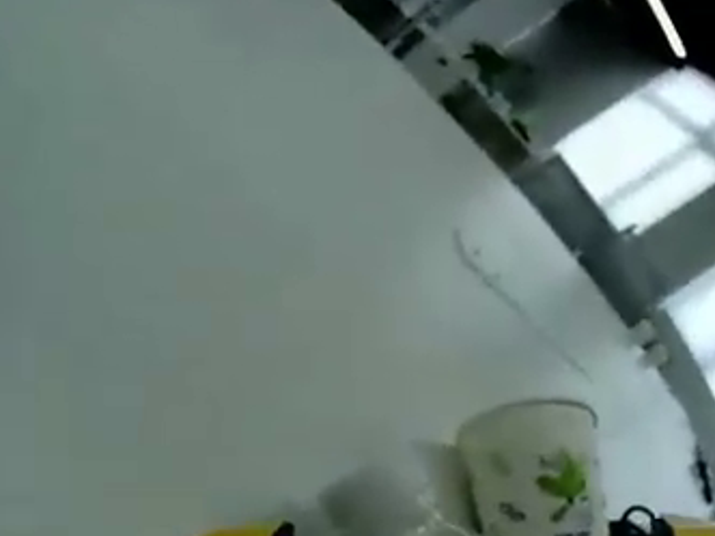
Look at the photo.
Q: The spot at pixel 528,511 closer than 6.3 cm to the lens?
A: No
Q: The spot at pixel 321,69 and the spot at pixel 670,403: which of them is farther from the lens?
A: The spot at pixel 670,403
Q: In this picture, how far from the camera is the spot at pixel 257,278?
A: ~19.4 cm
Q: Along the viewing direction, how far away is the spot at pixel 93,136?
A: ~16.6 cm
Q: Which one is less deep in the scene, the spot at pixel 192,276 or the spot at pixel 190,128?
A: The spot at pixel 192,276
